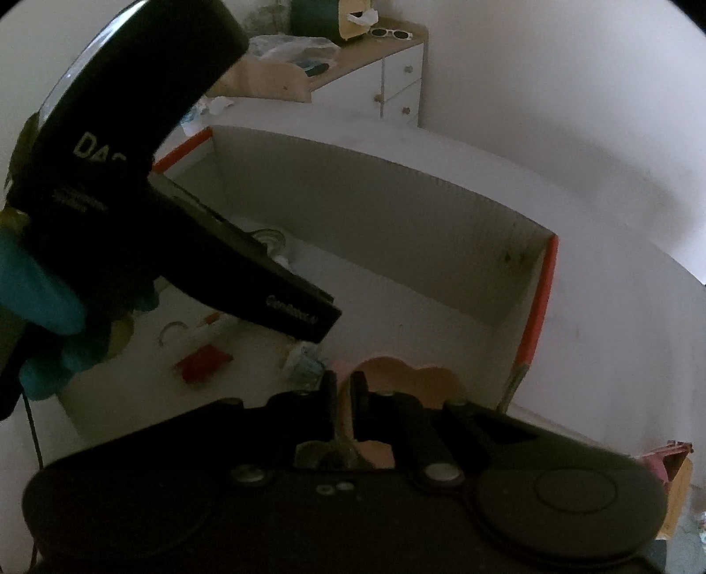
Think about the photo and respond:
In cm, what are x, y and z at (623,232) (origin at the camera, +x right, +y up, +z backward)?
(35.4, 8.8, -30.2)

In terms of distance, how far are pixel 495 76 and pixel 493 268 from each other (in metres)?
0.90

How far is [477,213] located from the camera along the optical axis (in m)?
0.18

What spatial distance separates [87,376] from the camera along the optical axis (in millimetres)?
224

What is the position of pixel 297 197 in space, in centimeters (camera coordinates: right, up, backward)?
(-4.0, 8.4, -25.4)

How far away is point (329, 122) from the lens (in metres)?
0.43

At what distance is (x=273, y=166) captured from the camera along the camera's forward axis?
239 mm

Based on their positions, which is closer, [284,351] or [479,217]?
[479,217]

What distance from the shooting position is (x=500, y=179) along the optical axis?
349 mm

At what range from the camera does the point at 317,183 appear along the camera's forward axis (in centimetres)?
23.2

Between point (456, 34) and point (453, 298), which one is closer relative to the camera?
point (453, 298)

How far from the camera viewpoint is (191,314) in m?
0.26

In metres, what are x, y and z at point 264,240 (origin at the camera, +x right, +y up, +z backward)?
(-0.072, 0.054, -0.279)

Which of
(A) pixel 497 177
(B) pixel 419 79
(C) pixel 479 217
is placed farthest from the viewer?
(B) pixel 419 79

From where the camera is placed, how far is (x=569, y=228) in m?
0.30

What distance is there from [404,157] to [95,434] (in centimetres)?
43.7

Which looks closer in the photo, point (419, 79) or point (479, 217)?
point (479, 217)

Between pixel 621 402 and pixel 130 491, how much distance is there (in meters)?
0.32

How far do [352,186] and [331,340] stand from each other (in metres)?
0.11

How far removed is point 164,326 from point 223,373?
76mm

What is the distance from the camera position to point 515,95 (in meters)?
0.74

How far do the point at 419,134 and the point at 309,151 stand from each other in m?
0.26

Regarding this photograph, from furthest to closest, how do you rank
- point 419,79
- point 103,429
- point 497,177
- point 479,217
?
point 419,79 → point 497,177 → point 103,429 → point 479,217
